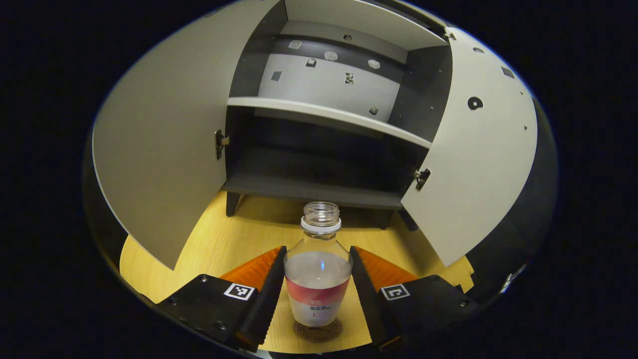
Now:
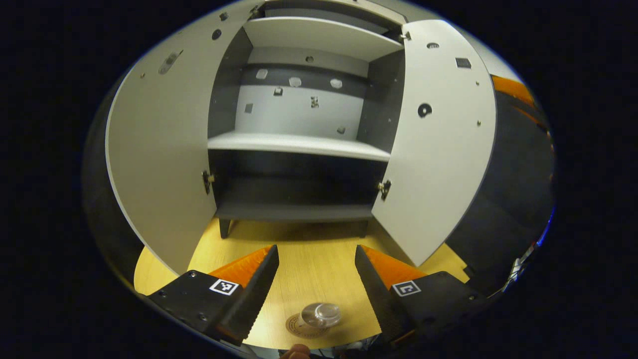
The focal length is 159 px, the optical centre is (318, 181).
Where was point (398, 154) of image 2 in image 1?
[442, 142]
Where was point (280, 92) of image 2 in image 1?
[313, 64]
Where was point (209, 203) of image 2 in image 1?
[218, 171]
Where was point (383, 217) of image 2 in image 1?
[414, 208]
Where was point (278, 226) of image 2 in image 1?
[293, 206]
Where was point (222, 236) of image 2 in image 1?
[228, 213]
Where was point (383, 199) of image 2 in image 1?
[417, 189]
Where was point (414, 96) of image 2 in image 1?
[463, 89]
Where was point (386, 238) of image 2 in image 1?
[409, 232]
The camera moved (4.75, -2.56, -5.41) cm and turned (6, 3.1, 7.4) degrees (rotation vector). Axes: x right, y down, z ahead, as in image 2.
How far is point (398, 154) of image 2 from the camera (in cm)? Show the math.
Match in image 1: (442, 142)
Lens distortion: too large to triangulate
Estimated depth: about 32.8 cm
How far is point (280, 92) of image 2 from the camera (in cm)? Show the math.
Match in image 1: (313, 64)
Lens distortion: too large to triangulate
Estimated depth: about 48.9 cm
